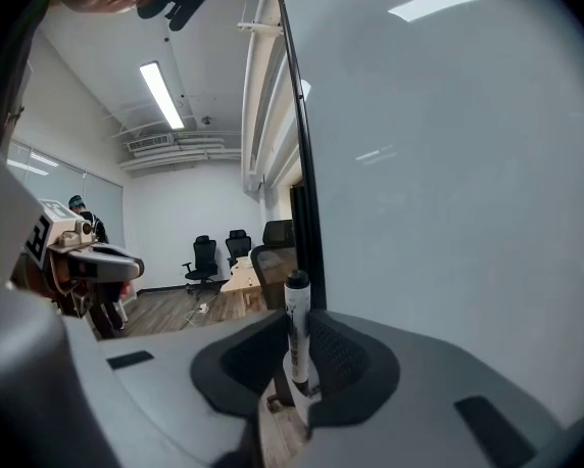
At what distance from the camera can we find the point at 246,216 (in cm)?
322.0

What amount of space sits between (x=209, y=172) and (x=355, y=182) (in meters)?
3.672

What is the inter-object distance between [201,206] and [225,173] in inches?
34.50

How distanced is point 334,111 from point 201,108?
322.9cm

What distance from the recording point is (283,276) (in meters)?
0.963

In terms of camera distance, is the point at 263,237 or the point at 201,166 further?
the point at 201,166

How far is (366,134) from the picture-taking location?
0.100m

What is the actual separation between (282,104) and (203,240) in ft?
9.069

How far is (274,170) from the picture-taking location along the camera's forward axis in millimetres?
2225

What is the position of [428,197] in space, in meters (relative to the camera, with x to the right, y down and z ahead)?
(0.077, -0.021, 0.070)

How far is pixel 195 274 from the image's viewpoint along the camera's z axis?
260.2 cm

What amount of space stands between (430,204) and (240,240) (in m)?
3.066

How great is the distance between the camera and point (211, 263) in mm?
2805

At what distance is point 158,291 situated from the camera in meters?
2.670

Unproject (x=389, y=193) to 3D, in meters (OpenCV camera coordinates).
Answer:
(0.066, -0.028, 0.093)

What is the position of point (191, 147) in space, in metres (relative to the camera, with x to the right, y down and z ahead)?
(-1.981, -1.701, 2.542)

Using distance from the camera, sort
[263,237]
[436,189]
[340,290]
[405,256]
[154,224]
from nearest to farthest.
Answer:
1. [436,189]
2. [405,256]
3. [340,290]
4. [263,237]
5. [154,224]

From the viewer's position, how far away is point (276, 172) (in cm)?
228.4

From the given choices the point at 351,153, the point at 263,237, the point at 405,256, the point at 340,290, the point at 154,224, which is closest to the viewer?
the point at 405,256

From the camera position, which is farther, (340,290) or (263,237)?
(263,237)

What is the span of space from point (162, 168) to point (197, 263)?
2256 millimetres

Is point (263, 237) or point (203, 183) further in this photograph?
point (203, 183)

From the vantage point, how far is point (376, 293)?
112 mm
